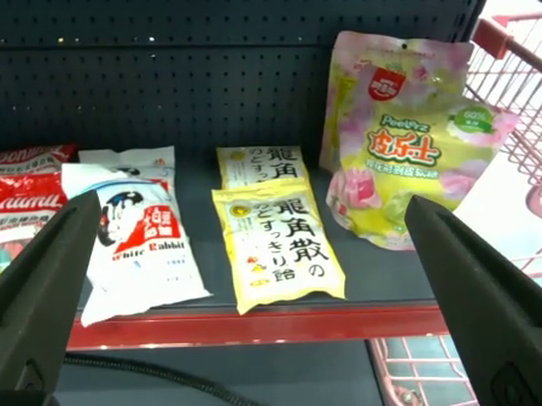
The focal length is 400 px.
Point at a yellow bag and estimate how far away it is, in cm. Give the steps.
Position in the image: (275, 248)
Edges: (229, 255), (323, 234)
Span in pixels = √((323 − 229)² + (255 − 234)²) = 96 px
Physical span ≈ 11.3 cm
Distance from the camera = focal length × physical span ÷ span in pixels = 400 × 11.3 ÷ 96 = 47.1 cm
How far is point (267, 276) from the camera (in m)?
0.421
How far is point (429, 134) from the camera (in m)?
0.396
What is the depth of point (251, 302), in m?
0.403
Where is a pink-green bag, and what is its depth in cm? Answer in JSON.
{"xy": [402, 145], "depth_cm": 41.2}
